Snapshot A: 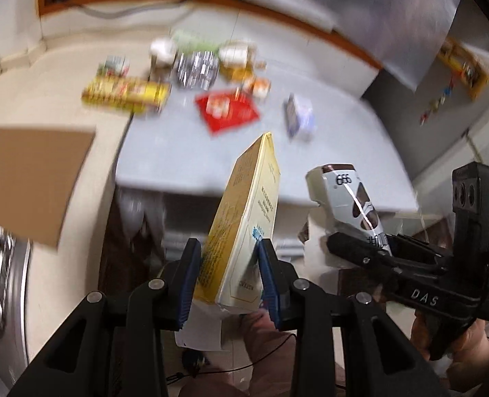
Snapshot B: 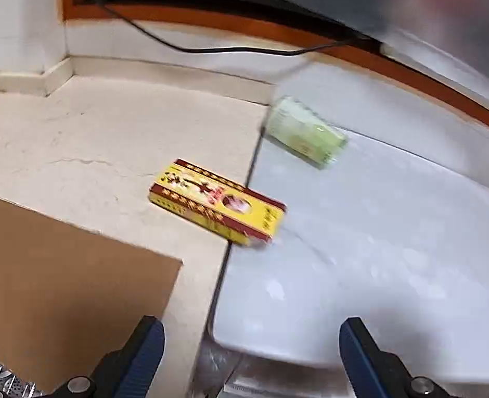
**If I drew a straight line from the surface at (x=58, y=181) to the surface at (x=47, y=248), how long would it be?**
Straight line: 4.7 inches.

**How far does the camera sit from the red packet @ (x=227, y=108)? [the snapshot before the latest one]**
The red packet @ (x=227, y=108) sits about 13.7 inches away.

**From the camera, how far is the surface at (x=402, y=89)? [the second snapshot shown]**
Roughly 19.5 inches.

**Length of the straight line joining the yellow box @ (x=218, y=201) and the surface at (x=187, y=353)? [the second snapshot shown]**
Looks like 6.8 inches.

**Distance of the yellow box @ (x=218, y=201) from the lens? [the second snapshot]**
I'd say 14.8 inches.

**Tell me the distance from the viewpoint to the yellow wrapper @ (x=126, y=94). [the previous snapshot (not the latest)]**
Depth: 11.0 inches.

